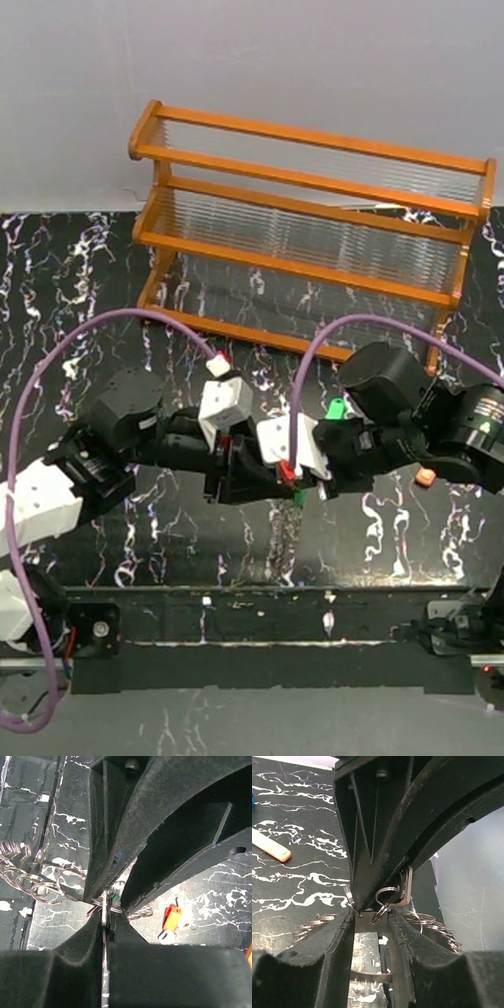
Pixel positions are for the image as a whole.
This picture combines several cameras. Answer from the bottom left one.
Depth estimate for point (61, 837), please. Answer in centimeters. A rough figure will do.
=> I'd estimate 33 centimeters.
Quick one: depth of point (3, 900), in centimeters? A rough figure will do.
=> I'd estimate 32 centimeters.
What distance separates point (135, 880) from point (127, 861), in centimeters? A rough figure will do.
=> About 4 centimeters apart.
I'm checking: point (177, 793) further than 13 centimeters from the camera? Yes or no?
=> no
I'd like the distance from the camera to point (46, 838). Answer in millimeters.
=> Maybe 326 millimeters.
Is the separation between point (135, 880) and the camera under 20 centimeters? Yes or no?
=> yes
